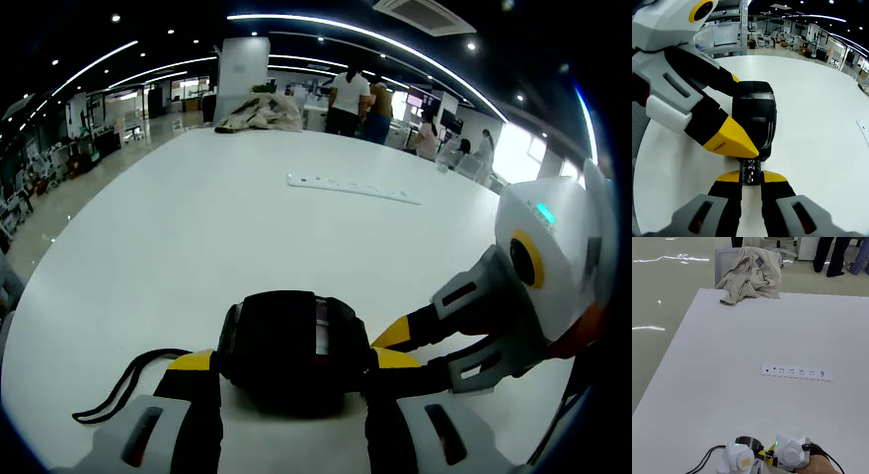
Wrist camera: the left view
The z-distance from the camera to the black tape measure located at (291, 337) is 8 cm.
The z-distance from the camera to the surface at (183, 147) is 52 cm.
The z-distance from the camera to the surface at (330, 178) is 42 cm.
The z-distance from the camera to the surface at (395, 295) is 22 cm.
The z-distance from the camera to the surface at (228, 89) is 367 cm.
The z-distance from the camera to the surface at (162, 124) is 353 cm.
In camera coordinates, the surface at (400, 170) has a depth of 59 cm.
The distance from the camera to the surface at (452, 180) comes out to 73 cm.
